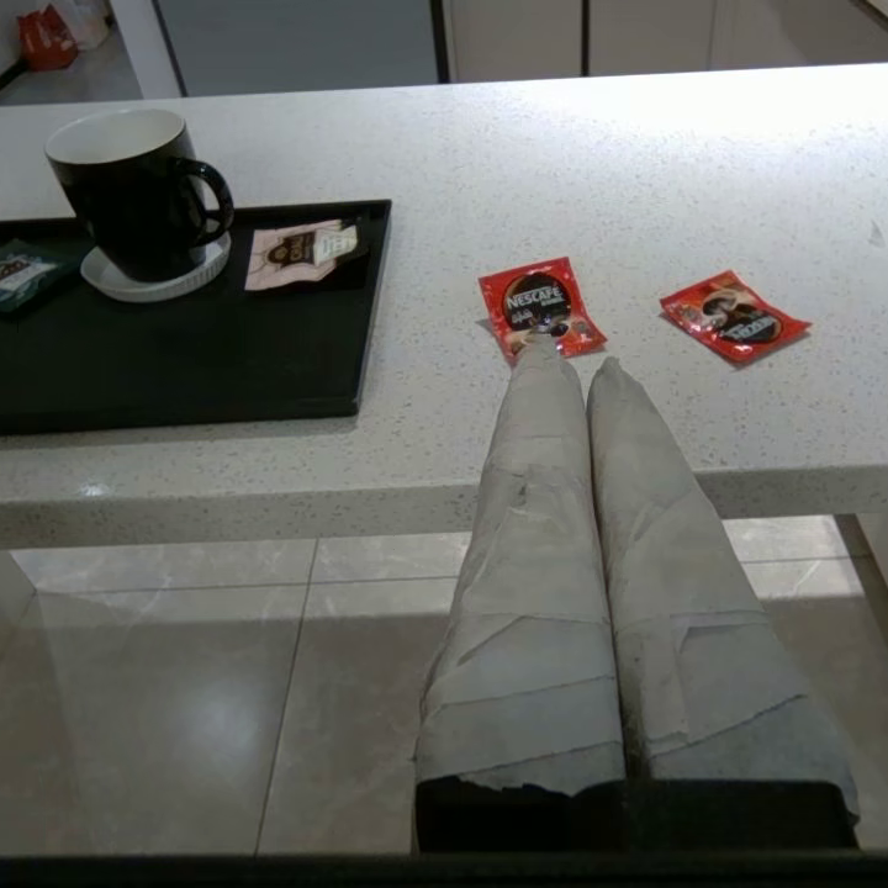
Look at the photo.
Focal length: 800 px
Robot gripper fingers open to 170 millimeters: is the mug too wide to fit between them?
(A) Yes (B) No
(B)
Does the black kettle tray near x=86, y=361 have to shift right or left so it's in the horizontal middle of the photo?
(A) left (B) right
(B)
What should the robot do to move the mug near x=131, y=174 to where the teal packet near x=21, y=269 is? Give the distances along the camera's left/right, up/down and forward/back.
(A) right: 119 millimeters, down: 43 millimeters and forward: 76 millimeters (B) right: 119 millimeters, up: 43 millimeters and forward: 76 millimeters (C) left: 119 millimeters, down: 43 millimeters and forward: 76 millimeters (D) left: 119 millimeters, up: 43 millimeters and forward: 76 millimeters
(C)
